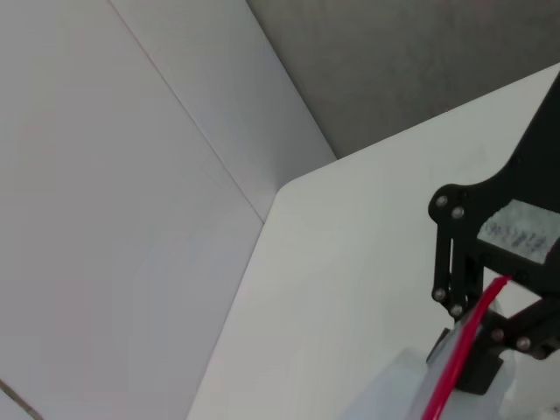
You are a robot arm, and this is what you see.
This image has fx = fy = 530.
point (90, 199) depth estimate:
0.47 m
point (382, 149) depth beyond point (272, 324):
0.16 m
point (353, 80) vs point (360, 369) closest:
point (360, 369)
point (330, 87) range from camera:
0.95 m
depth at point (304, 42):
0.91 m
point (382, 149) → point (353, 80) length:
0.31 m
